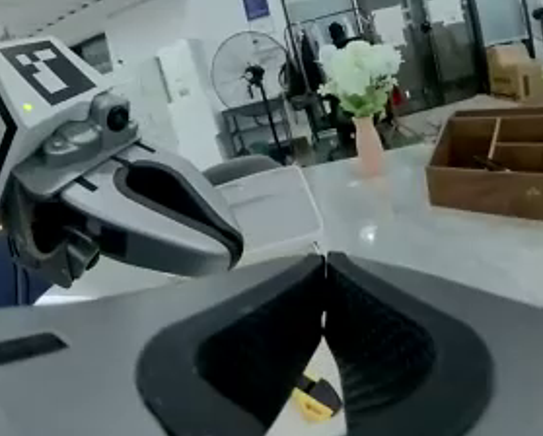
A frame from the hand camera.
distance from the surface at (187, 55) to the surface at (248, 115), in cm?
101 centimetres
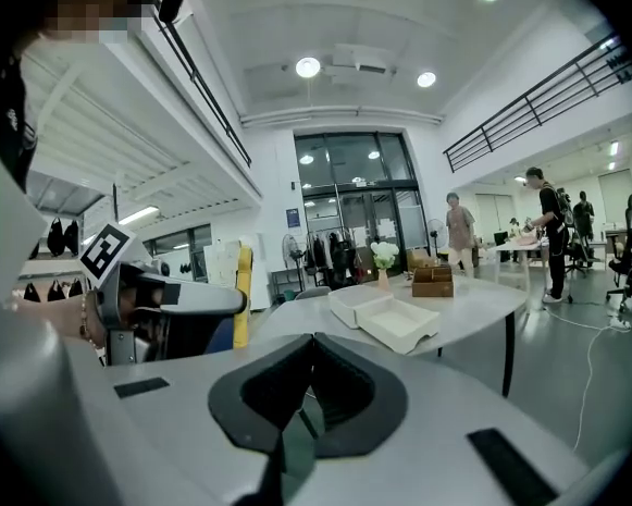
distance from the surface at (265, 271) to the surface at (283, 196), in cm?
185 centimetres
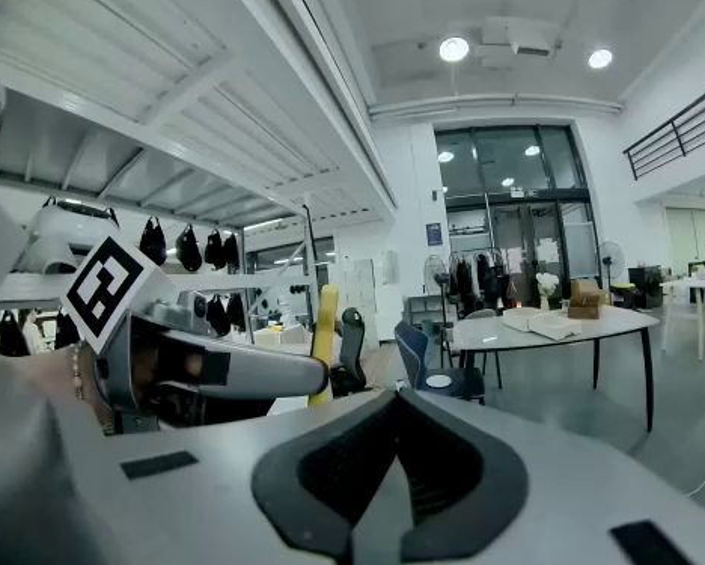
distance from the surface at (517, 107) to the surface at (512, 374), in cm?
551 centimetres
